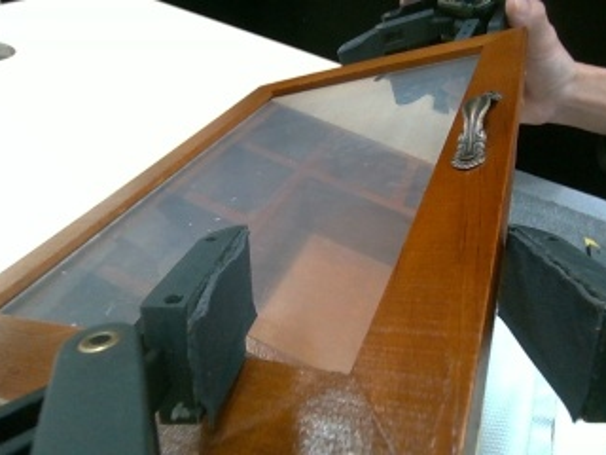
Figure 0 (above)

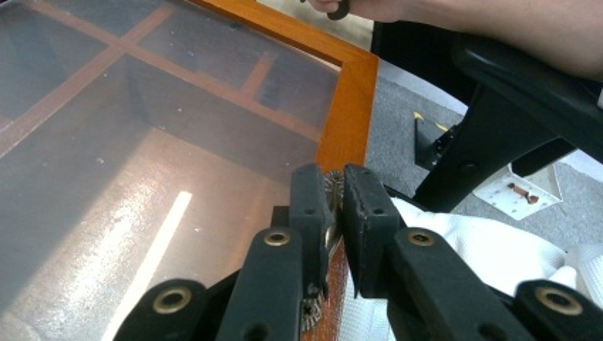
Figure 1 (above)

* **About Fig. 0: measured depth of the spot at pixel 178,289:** 7.2cm
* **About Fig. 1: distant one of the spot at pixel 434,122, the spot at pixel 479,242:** the spot at pixel 434,122
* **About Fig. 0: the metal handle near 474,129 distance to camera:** 15.0cm
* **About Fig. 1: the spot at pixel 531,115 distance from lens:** 30.4cm
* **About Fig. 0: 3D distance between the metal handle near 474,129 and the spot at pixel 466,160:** 2.5cm
